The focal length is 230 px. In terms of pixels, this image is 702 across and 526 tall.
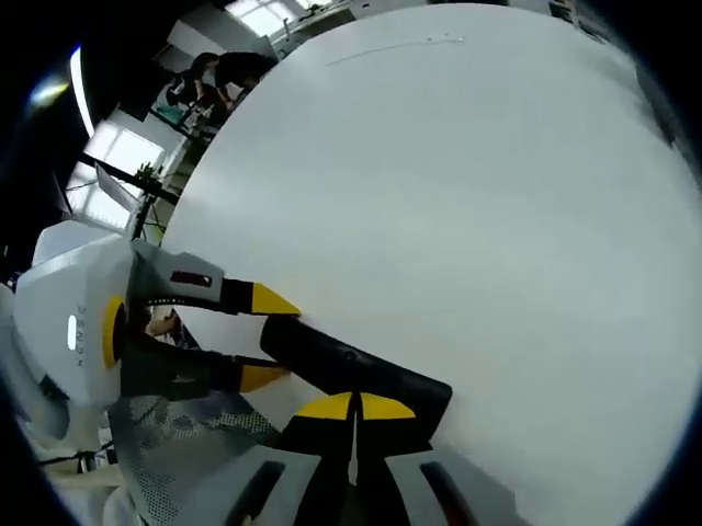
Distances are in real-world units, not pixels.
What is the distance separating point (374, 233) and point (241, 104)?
786 mm

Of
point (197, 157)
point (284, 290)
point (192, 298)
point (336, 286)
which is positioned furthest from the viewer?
point (197, 157)

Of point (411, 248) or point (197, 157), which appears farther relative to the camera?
point (197, 157)

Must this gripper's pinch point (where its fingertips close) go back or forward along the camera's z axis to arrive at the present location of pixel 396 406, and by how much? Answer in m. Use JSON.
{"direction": "back", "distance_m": 0.038}

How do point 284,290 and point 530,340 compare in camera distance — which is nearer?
point 530,340

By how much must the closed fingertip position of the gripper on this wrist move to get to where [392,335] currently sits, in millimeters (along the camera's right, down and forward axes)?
(14, -20, 20)

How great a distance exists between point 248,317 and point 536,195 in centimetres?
27.8

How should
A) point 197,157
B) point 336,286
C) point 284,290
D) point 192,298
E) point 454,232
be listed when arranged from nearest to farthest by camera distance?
point 192,298, point 454,232, point 336,286, point 284,290, point 197,157

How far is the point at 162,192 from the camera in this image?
2.108 ft

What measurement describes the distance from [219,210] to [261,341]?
0.863 feet

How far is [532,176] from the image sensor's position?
11.9cm

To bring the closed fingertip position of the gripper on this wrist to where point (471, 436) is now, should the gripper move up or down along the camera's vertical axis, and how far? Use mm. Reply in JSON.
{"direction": "down", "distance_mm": 39}

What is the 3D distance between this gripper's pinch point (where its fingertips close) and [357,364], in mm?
20

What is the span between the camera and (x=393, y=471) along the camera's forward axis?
4.8 centimetres

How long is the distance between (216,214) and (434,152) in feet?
1.13

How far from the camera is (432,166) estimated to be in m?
0.16

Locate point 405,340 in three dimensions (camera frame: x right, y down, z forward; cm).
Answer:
(3.3, 3.7, 14.3)

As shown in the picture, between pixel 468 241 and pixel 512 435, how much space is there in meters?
0.13

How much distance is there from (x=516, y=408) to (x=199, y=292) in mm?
207

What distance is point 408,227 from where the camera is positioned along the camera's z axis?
0.526 feet

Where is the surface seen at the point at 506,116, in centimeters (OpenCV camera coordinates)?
(13.9, -15.1, 13.5)

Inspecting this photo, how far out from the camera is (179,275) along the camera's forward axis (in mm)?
116

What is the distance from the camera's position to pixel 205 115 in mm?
1324

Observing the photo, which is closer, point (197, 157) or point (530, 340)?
point (530, 340)

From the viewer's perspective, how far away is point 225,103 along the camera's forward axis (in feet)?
4.57

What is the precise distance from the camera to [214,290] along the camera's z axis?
0.435ft

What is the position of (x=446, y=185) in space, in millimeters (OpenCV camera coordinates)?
(70, -72, 153)
